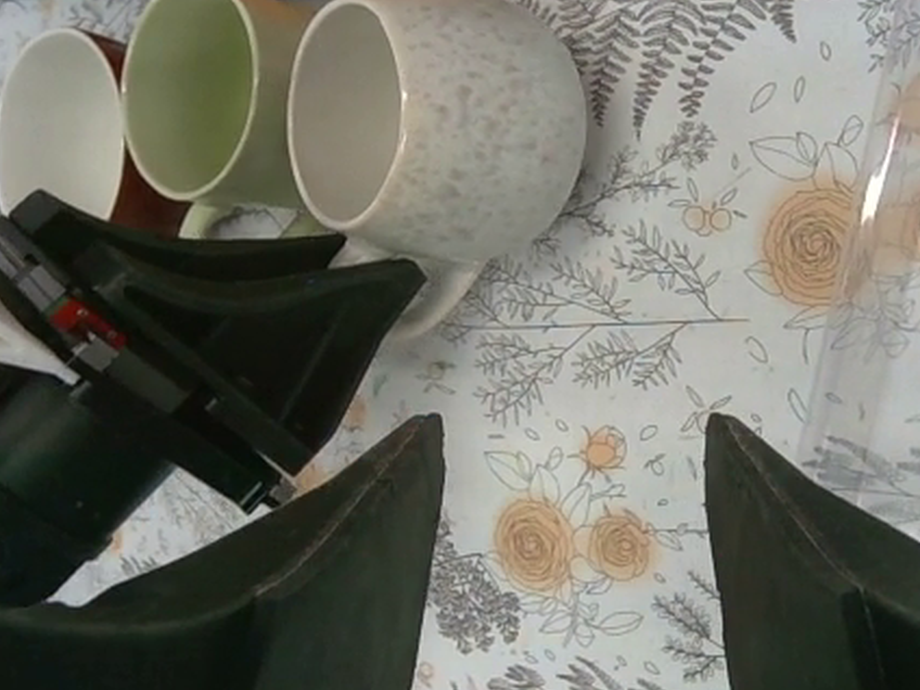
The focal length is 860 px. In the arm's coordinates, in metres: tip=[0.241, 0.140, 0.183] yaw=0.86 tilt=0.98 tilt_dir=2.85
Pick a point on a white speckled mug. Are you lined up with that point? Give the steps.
White speckled mug: at (437, 98)
Where the gripper would land, going straight down: (833, 376)
Gap right in the image ≈ -0.092 m
Gap up in the image ≈ 0.086 m
Image right, in the arm's axes = (cos(yaw), sin(yaw)) = (cos(0.86), sin(0.86)) = (0.652, 0.758)
Image up, in the arm's axes = (-sin(yaw), cos(yaw)) = (-0.758, 0.652)
Move = gap right × image right + gap up × image up = -0.092 × (0.652, 0.758) + 0.086 × (-0.758, 0.652) = (-0.125, -0.014) m
Target = tip + move = (0.241, 0.140) + (-0.125, -0.014) = (0.116, 0.126) m
Distance to move = √((-0.125)² + (-0.014)²) = 0.126 m
Lined up (within 0.02 m)? 0.126 ≥ 0.02, so no
